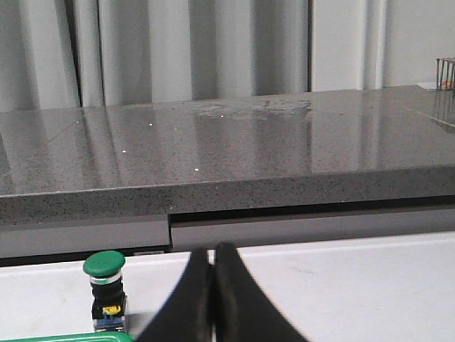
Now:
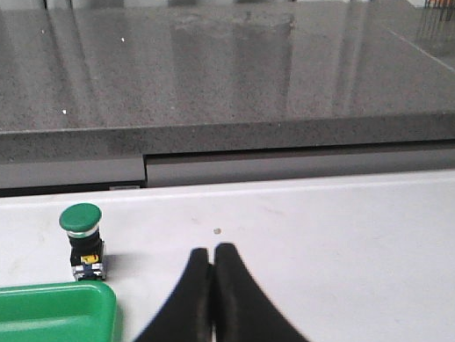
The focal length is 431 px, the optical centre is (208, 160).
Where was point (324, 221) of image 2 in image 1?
[358, 278]
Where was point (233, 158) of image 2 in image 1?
[258, 219]
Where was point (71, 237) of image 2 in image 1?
[94, 284]
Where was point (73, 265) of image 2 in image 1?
[94, 317]
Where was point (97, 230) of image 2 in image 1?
[120, 279]
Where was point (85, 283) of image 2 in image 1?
[106, 334]
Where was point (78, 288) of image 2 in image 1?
[98, 339]
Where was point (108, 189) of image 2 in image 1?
[132, 255]
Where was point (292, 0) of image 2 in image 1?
[308, 91]
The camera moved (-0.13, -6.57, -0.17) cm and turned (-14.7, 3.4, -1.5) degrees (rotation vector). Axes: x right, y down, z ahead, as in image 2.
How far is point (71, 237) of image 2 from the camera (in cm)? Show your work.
Same point in image 1: (94, 284)
Lens distortion: small
With the camera's turn undone = (94, 284) rotated by (14.7, -3.4, 1.5) degrees = (69, 168)
Shift in y = 168 − 237 = -69 px
Pixels from centre = 168 − 160 = 8 px
Depth = (focal length × move down − pixels from centre × move ahead) ÷ shift = (431 × (-6.57) − 8 × (-0.17)) ÷ (-69) = (-2831.67 − (-1.36)) ÷ (-69) = -2830.31 ÷ (-69) = 41.0 cm
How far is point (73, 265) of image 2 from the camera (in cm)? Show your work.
Same point in image 1: (94, 317)
Lens distortion: small
With the camera's turn undone = (94, 317) rotated by (14.7, -3.4, 1.5) degrees = (71, 199)
Shift in y = 199 − 265 = -66 px
Pixels from centre = 199 − 160 = 39 px
Depth = (focal length × move down − pixels from centre × move ahead) ÷ shift = (431 × (-6.57) − 39 × (-0.17)) ÷ (-66) = (-2831.67 − (-6.63)) ÷ (-66) = -2825.04 ÷ (-66) = 42.8 cm
